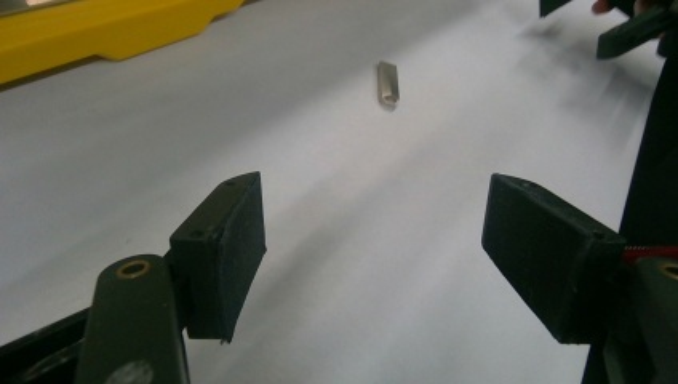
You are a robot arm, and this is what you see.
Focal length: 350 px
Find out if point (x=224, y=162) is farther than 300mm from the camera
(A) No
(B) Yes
(A) No
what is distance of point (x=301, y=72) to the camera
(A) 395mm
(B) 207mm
(B) 207mm
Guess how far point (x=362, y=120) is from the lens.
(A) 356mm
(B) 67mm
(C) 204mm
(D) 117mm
(C) 204mm
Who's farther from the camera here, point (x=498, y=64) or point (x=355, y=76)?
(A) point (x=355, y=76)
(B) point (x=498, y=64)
(B) point (x=498, y=64)
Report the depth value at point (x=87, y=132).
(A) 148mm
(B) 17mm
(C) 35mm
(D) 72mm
(A) 148mm
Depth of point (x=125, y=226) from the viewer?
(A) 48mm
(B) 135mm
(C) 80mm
(B) 135mm
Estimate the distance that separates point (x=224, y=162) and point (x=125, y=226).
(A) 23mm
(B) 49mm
(B) 49mm
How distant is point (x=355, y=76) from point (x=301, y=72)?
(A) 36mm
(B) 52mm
(A) 36mm
